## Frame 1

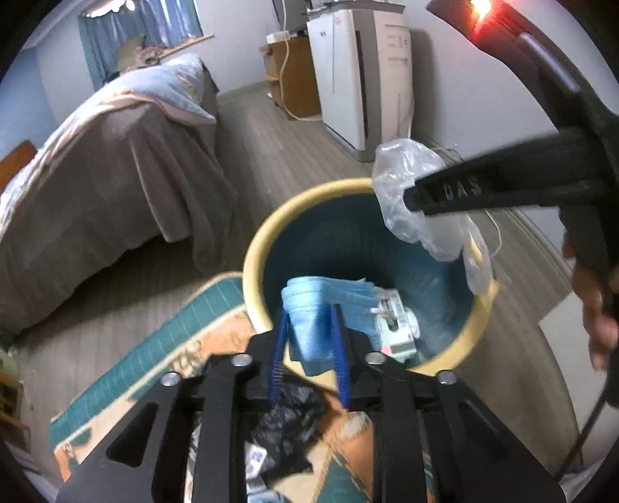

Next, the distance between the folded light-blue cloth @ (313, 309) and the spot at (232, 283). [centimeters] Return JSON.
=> {"value_cm": 18.4}
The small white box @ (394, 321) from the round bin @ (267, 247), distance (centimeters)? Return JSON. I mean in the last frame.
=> {"value_cm": 24.7}
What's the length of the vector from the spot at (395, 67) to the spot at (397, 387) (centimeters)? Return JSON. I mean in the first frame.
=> {"value_cm": 84.9}
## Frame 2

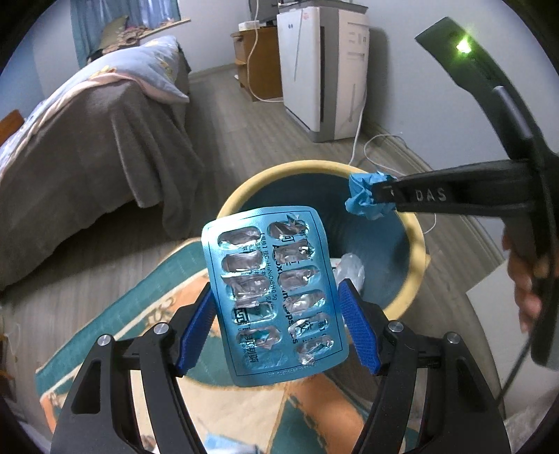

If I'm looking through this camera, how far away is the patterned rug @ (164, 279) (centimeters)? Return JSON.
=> {"value_cm": 23.7}
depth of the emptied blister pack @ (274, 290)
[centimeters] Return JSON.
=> {"value_cm": 10.7}
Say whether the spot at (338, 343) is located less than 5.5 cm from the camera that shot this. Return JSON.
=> {"value": false}
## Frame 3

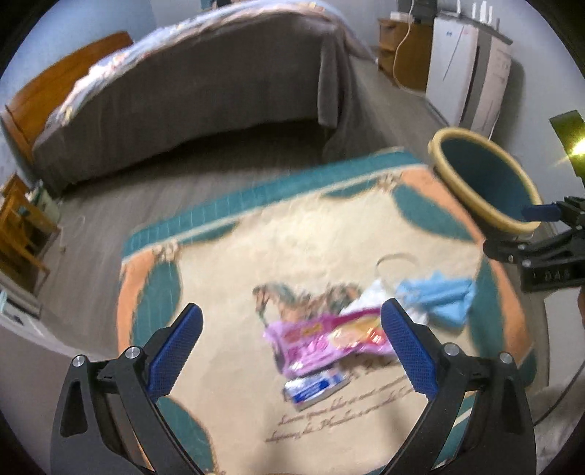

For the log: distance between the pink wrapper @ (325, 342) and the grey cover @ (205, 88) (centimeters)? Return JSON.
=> {"value_cm": 70.5}
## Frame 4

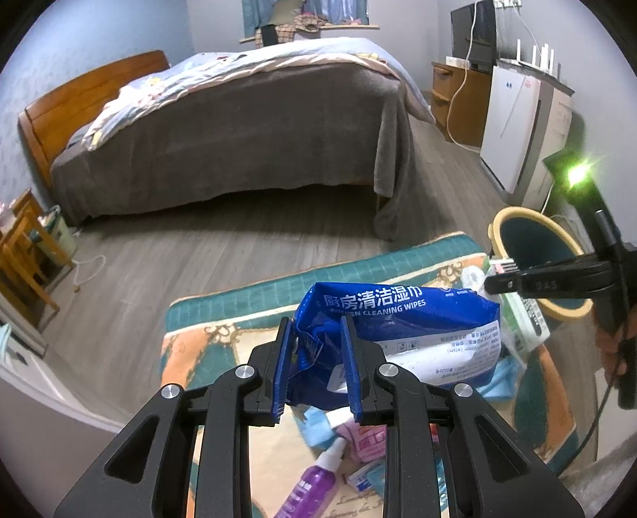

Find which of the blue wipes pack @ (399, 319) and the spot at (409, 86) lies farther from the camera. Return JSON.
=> {"value": "spot at (409, 86)"}
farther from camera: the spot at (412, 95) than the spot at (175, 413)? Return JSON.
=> {"value": true}
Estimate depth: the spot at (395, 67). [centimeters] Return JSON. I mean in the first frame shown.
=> {"value_cm": 55.1}
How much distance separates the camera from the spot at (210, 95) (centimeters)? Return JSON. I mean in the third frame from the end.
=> {"value_cm": 141.7}
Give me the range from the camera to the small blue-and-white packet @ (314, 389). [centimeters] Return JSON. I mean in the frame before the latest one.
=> {"value_cm": 17.0}
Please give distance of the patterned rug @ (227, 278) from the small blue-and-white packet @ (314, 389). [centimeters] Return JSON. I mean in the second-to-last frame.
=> {"value_cm": 15.5}
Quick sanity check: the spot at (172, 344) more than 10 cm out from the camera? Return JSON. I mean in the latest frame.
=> {"value": true}
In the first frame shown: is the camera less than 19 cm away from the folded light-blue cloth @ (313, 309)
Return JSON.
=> {"value": true}
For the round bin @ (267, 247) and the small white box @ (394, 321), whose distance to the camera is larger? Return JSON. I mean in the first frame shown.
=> {"value": "small white box"}
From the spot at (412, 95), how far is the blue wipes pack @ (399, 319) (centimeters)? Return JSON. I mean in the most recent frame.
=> {"value_cm": 64.9}
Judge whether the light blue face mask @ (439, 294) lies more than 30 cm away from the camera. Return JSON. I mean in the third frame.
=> {"value": false}
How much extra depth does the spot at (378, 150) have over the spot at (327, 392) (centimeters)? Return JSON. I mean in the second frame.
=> {"value_cm": 61.7}
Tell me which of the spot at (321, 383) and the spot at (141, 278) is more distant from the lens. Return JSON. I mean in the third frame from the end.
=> {"value": "spot at (141, 278)"}
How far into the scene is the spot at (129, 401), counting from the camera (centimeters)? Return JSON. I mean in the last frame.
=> {"value_cm": 42.1}
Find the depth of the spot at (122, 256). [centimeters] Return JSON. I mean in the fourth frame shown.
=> {"value_cm": 79.5}
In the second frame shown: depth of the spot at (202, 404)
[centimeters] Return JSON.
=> {"value_cm": 15.7}
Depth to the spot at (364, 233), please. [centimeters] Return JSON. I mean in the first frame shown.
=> {"value_cm": 34.4}
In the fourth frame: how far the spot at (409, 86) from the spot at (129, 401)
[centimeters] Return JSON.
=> {"value_cm": 109.6}
